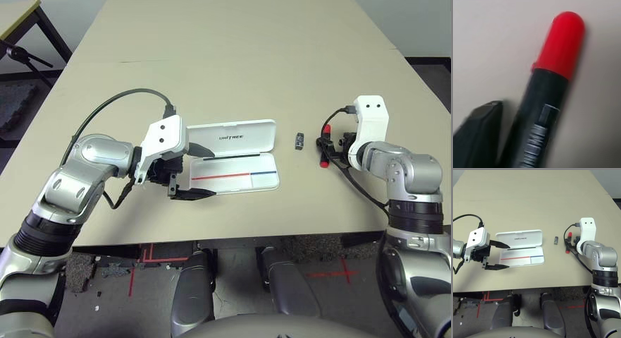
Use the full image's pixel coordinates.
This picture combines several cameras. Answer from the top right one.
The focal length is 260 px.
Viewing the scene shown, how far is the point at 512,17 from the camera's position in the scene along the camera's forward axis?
0.478 ft

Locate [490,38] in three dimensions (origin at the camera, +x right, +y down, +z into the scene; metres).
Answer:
(-0.025, -0.025, 0.144)

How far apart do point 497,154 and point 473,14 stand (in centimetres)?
8.1

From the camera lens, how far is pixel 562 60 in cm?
12.0

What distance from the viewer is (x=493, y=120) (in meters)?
0.106

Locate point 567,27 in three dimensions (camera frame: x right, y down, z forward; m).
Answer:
(0.015, -0.027, 0.124)

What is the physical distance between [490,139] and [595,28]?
0.264 feet

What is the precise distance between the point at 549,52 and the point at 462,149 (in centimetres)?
6.0

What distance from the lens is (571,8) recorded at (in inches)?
5.65

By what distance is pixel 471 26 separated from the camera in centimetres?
14.7

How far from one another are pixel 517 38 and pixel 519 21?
1.0cm

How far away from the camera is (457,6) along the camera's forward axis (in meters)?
0.151

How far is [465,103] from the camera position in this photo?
13.4 centimetres

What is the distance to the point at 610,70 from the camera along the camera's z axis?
0.429ft
